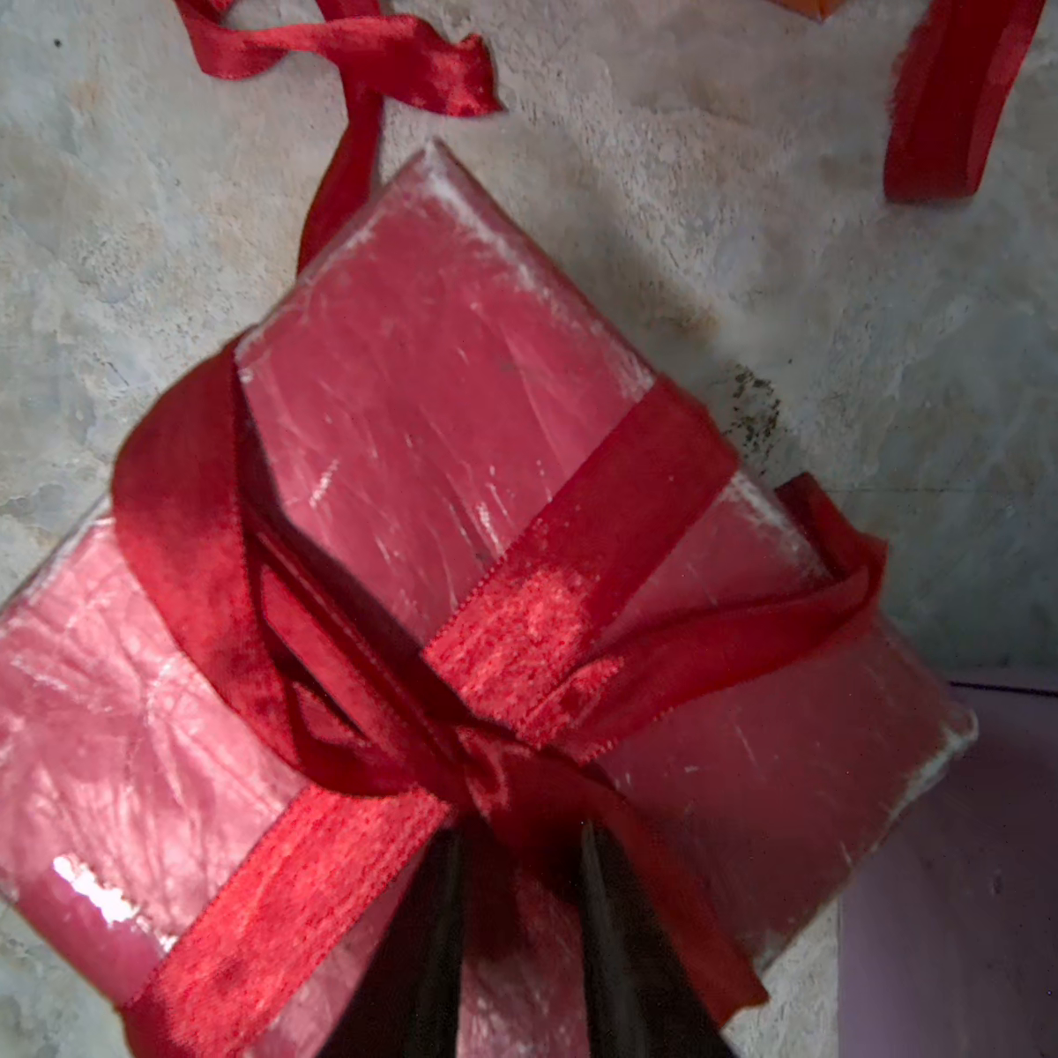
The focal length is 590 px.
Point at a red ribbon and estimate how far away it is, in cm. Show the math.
Position in the image: (966, 49)
Endpoints: (898, 75), (1001, 112)
Span in the image = sqrt((1001 - 898)**2 + (112 - 75)**2) = 109 px
Actual span ~ 3.0 cm
Distance from the camera = focal length * actual span / span in the image = 590 * 3.0 / 109 = 16.2 cm
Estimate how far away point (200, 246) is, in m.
0.164
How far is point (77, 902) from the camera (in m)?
0.092
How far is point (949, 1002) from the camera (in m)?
0.126
